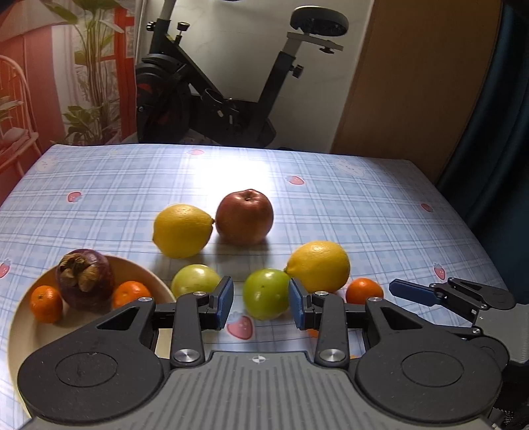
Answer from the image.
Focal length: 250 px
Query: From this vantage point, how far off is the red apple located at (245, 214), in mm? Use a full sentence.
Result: In this image, the depth of the red apple located at (245, 214) is roughly 249 mm.
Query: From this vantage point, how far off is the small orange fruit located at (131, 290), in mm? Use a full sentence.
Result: In this image, the depth of the small orange fruit located at (131, 290) is roughly 189 mm.
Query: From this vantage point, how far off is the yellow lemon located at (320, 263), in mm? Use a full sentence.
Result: In this image, the depth of the yellow lemon located at (320, 263) is roughly 220 mm.
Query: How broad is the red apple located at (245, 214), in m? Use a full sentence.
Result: The red apple located at (245, 214) measures 0.063 m across.
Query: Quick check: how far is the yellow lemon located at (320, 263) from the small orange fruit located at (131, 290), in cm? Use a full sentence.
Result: Going straight from the yellow lemon located at (320, 263) to the small orange fruit located at (131, 290) covers 17.2 cm.
